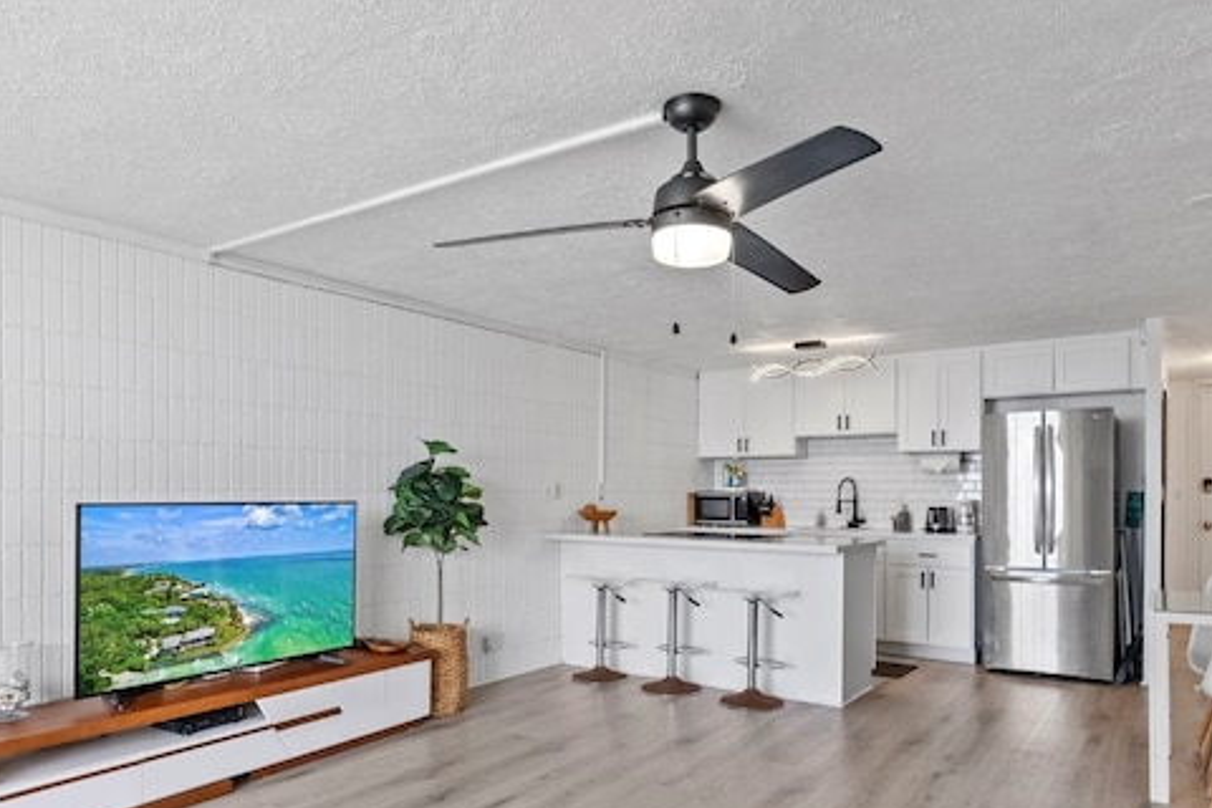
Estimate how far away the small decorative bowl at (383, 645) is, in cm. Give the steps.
Endpoints: (358, 643), (408, 648)
Actual size ≈ 26.9 cm
Size in the image = √((408 - 358)² + (648 - 643)²) = 50 px
Focal length ≈ 840 px
Depth = focal length × actual size / size in the image = 840 × 26.9 / 50 = 451.9 cm
